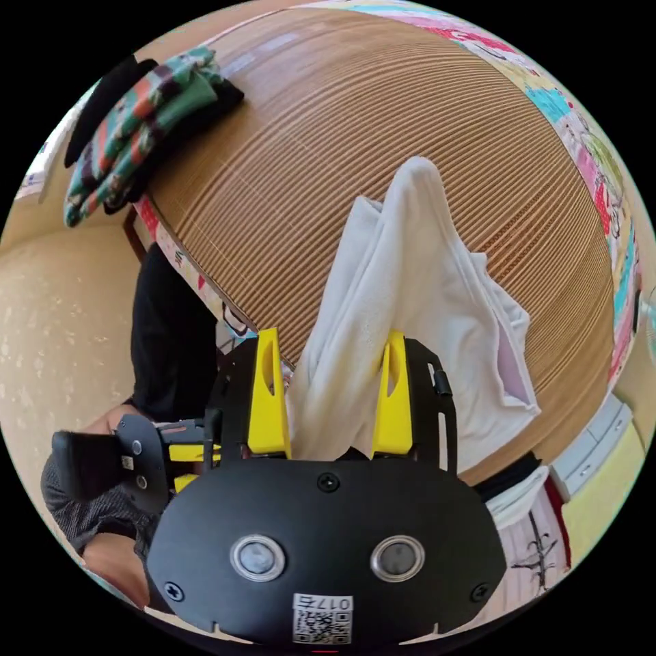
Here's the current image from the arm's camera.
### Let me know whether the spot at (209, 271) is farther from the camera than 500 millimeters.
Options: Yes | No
No

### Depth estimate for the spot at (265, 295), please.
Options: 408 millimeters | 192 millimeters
192 millimeters

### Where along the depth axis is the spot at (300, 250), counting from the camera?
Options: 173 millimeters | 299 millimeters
173 millimeters

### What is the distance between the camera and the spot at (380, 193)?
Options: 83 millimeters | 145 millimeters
145 millimeters

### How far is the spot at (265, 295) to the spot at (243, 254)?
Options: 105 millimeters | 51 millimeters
51 millimeters

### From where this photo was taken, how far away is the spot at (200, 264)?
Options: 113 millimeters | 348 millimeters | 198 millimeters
198 millimeters

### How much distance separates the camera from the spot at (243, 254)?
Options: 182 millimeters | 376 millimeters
182 millimeters

